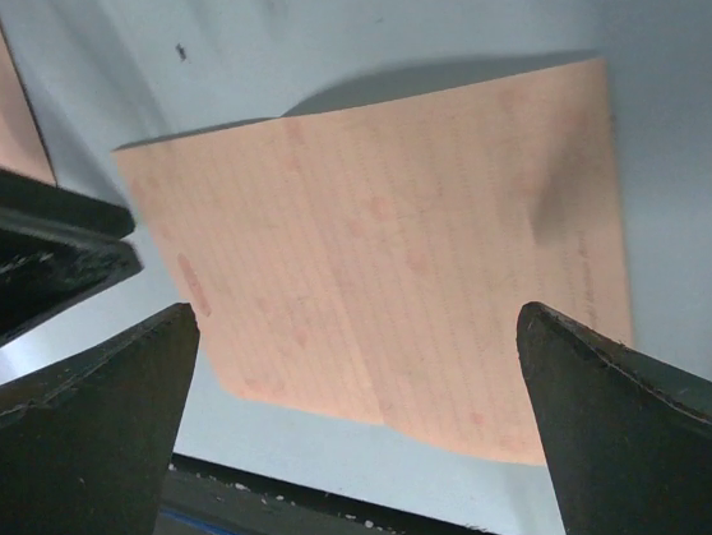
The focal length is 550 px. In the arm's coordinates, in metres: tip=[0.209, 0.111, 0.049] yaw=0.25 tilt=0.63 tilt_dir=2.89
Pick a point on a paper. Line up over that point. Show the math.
Paper: pixel (365, 229)
Where the gripper would land: (425, 239)
Gap right in the image ≈ -0.023 m
Gap up in the image ≈ -0.004 m
Image right, in the arm's axes = (cos(yaw), sin(yaw)) = (cos(0.25), sin(0.25)) = (0.969, 0.247)
Image up, in the arm's axes = (-sin(yaw), cos(yaw)) = (-0.247, 0.969)
Move = gap right × image right + gap up × image up = -0.023 × (0.969, 0.247) + (-0.004) × (-0.247, 0.969) = (-0.021, -0.010) m
Target = tip + move = (0.209, 0.111) + (-0.021, -0.010) = (0.188, 0.101) m
Length of the move = √((-0.021)² + (-0.010)²) = 0.023 m
Lined up before moving (within 0.02 m)? 0.023 ≥ 0.02, so no
